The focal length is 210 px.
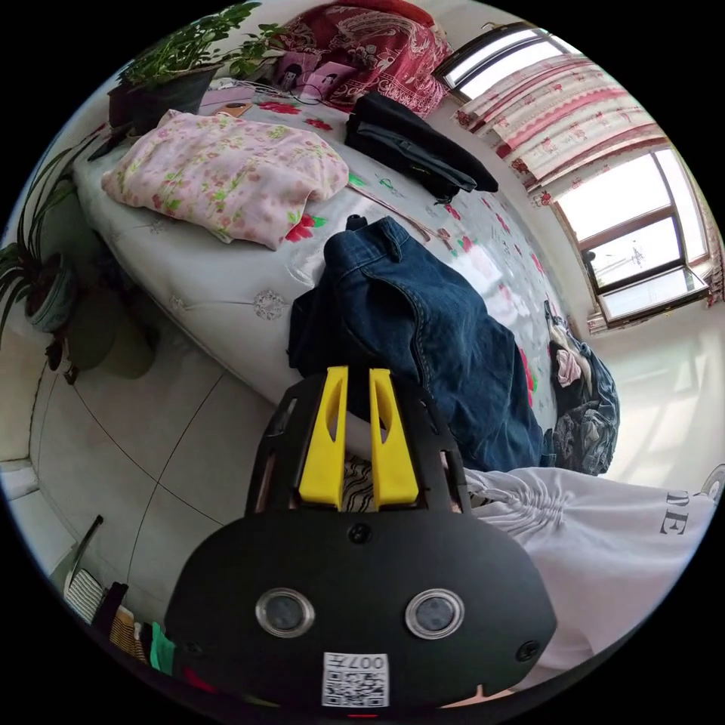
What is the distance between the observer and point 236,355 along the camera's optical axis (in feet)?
0.874

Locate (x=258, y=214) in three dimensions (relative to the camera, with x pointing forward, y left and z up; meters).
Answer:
(0.225, 0.146, 0.211)

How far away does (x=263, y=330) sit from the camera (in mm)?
262

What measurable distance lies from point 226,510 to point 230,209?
1.366 m

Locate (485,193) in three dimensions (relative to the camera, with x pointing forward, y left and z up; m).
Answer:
(1.201, -0.985, 1.417)

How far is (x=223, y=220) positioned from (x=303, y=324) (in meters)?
0.189

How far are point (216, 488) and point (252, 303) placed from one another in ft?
3.913

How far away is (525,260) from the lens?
120.2 cm

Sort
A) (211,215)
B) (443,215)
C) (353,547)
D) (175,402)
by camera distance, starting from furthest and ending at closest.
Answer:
1. (175,402)
2. (443,215)
3. (211,215)
4. (353,547)

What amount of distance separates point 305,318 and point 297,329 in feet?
0.059

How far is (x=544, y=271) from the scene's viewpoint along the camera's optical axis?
5.478 ft

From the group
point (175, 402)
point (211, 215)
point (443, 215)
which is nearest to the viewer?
point (211, 215)

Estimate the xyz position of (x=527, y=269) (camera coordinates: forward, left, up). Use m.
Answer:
(1.157, -1.169, 0.710)

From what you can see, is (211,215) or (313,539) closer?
(313,539)

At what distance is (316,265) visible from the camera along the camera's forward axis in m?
0.318

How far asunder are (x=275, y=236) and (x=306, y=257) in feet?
0.207

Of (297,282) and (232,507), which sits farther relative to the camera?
(232,507)

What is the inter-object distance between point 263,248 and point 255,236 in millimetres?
28

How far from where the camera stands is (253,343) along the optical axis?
0.261 m

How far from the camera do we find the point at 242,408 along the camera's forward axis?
1.059 metres

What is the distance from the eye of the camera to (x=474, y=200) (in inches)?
37.09

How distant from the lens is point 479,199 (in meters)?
1.021

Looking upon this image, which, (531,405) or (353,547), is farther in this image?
(531,405)
